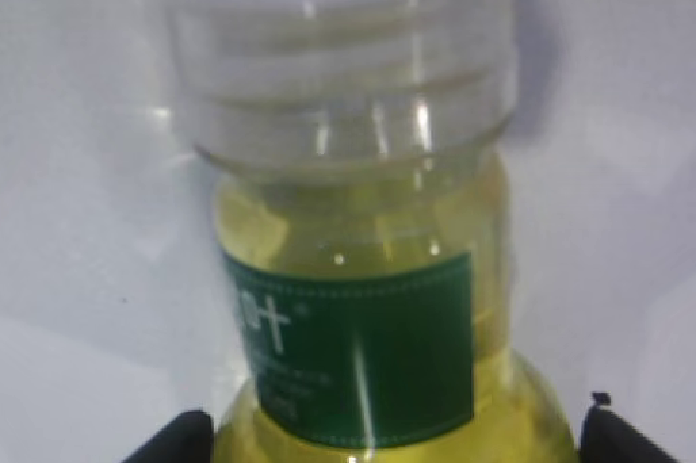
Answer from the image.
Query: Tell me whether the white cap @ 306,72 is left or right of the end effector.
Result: left
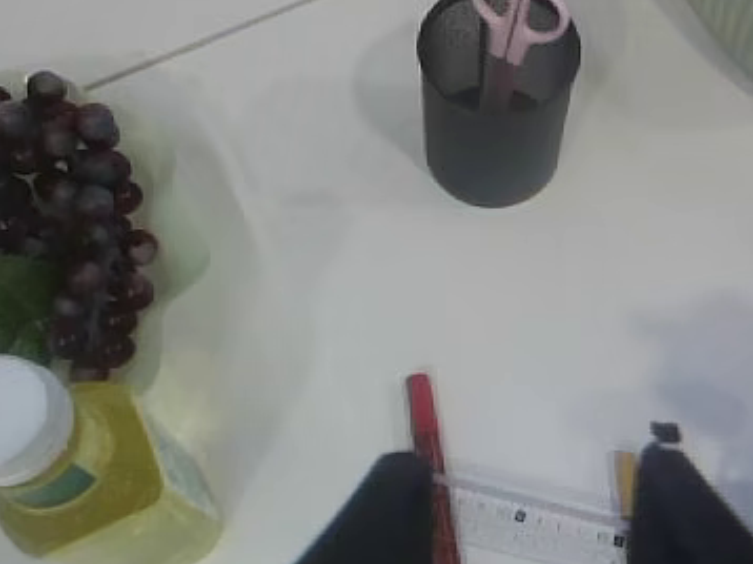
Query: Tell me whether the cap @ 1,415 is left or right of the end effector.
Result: left
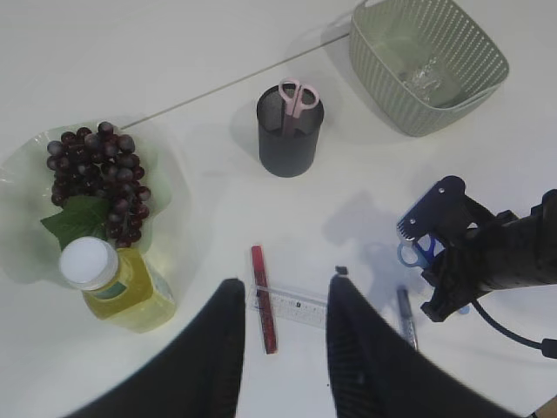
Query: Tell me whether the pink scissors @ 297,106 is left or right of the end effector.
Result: right
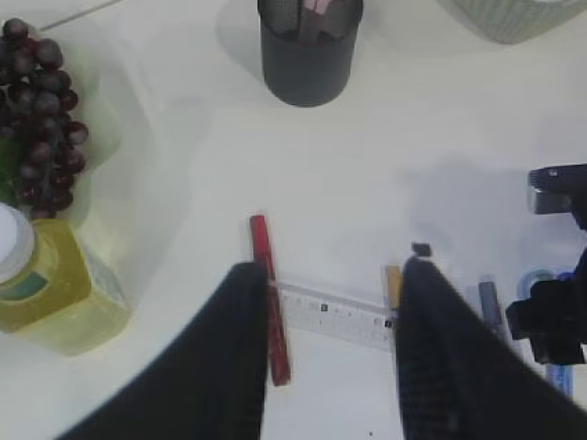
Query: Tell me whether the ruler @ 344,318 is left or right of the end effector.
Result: right
